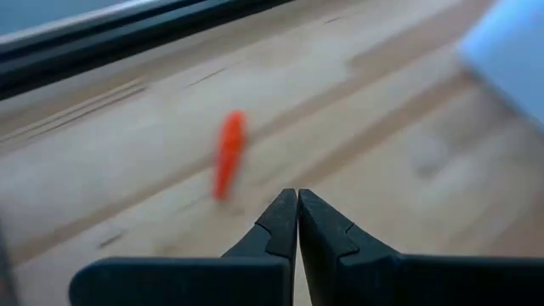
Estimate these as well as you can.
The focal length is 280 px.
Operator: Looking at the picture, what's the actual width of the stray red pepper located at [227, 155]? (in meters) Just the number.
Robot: 0.017
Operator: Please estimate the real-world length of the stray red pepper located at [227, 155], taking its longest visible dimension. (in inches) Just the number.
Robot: 2.5
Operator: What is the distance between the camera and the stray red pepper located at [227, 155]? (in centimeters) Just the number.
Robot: 18.2
